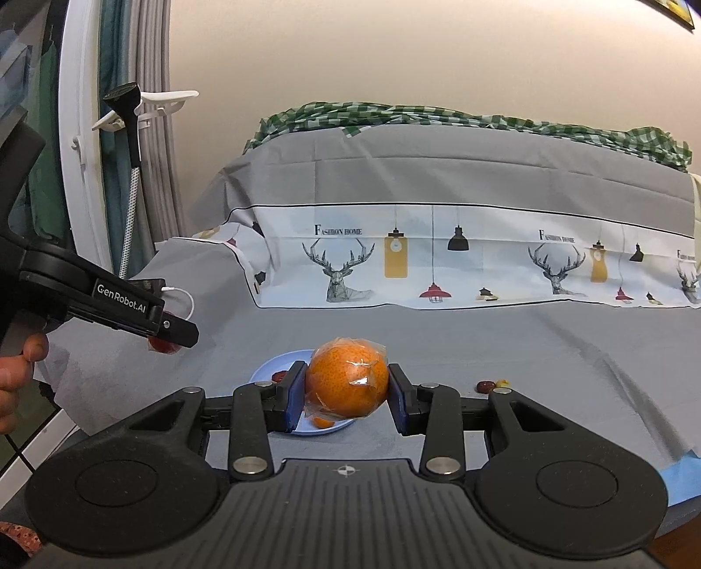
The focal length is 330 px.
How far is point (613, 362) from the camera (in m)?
0.480
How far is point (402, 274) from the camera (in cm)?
85.5
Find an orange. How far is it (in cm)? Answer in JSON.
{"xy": [347, 379], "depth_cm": 12.1}
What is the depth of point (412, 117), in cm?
82.8
